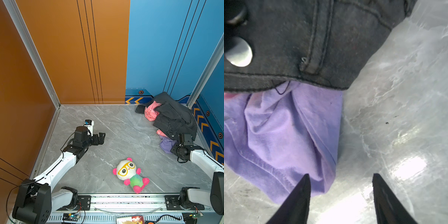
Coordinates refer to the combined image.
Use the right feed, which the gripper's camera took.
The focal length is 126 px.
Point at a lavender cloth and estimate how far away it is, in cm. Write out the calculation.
Pixel: (275, 136)
Opposite edges: (266, 194), (276, 87)
Size in pixels = sqrt((276 - 266)**2 + (194 - 87)**2) = 107 px
Physical size ~ 10.0 cm
Distance from the camera = focal length * physical size / size in pixels = 126 * 10.0 / 107 = 11.8 cm
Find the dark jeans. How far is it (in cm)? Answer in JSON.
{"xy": [293, 38], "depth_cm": 7.7}
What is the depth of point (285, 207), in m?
0.06
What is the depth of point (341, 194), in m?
0.13
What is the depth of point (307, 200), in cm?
8.7
